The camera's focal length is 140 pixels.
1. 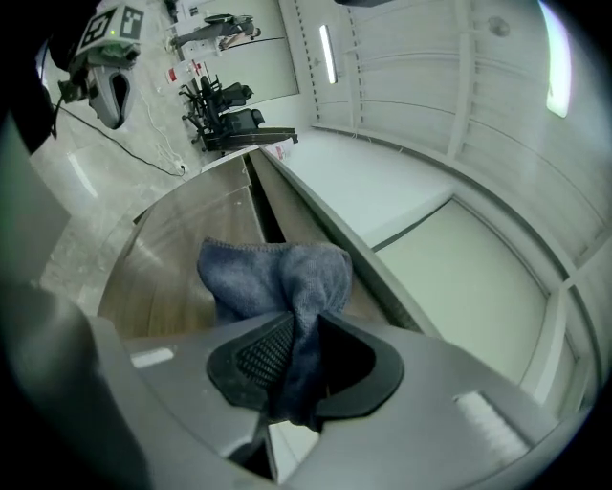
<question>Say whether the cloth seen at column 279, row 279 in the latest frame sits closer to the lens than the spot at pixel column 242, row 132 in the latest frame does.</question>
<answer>yep</answer>
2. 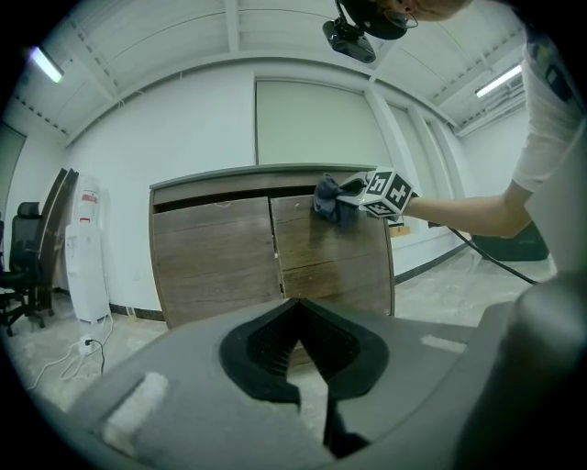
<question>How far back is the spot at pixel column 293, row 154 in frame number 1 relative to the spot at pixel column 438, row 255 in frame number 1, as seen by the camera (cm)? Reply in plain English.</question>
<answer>123 centimetres more distance.</answer>
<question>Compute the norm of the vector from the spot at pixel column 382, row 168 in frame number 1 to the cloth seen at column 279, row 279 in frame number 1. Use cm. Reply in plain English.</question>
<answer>Roughly 168 centimetres.</answer>
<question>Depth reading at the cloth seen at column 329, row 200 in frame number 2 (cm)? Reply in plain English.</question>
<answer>It's 37 centimetres away.</answer>
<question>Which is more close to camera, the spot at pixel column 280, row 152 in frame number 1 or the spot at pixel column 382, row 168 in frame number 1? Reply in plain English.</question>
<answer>The spot at pixel column 382, row 168 in frame number 1 is nearer the lens.</answer>
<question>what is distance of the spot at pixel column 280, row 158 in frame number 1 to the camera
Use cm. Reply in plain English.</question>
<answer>I'd say 176 centimetres.</answer>
